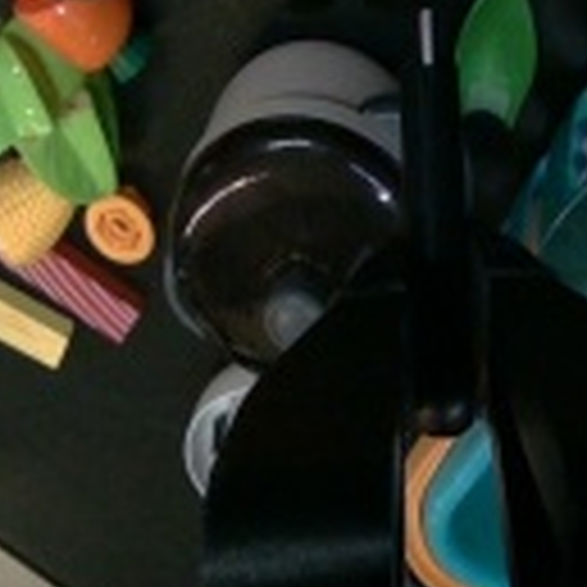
Between pixel x=366, y=111 and pixel x=175, y=84, the lens is nearest to pixel x=366, y=111.
Between pixel x=6, y=25 and pixel x=375, y=152, the lens is nearest to pixel x=375, y=152.
Between pixel x=134, y=561 and pixel x=125, y=2, the lens is nearest to pixel x=125, y=2.
Pixel x=320, y=247 has a depth from the camera of 28.6 cm.
